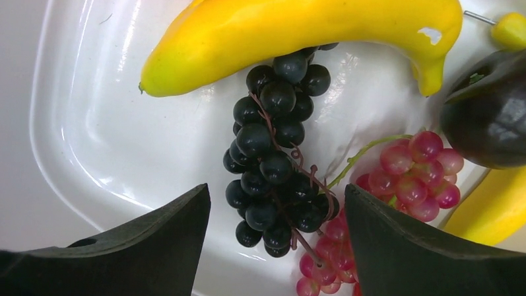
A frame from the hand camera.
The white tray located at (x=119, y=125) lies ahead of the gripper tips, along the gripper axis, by 5.4 centimeters.
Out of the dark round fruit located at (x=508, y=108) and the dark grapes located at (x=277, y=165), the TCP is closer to the dark grapes.
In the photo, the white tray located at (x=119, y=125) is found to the left of the gripper.
